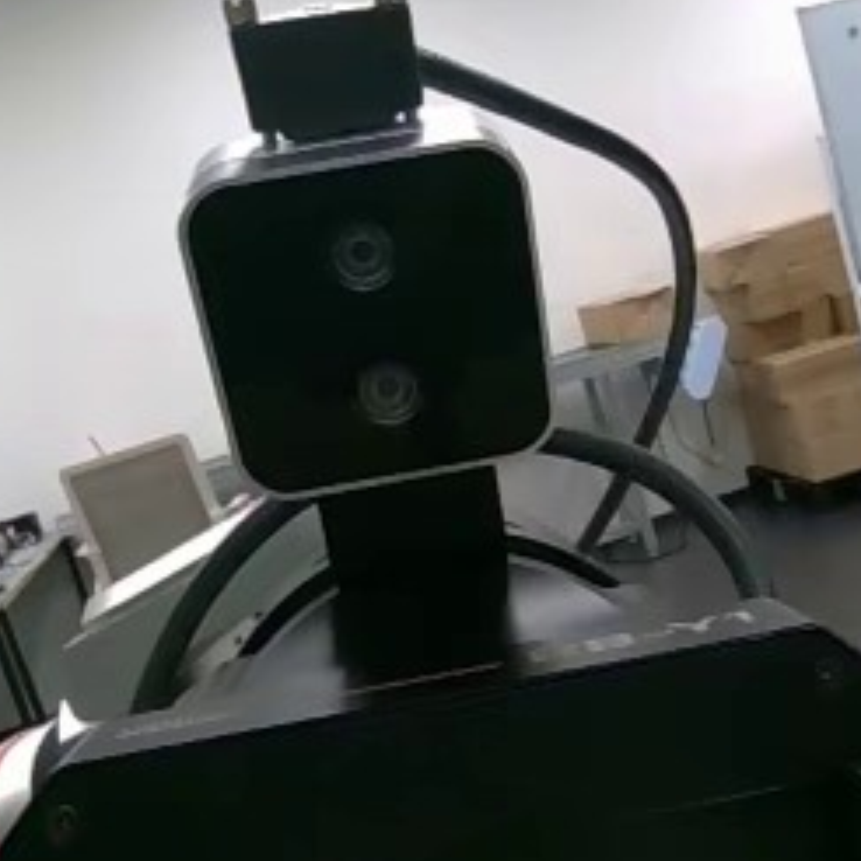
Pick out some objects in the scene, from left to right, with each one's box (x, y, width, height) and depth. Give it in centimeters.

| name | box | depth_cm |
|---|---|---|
| brown cardboard box | [581, 287, 95, 59] | 486.4 |
| brown cardboard box | [700, 214, 140, 80] | 496.1 |
| brown cardboard box | [728, 298, 105, 66] | 511.1 |

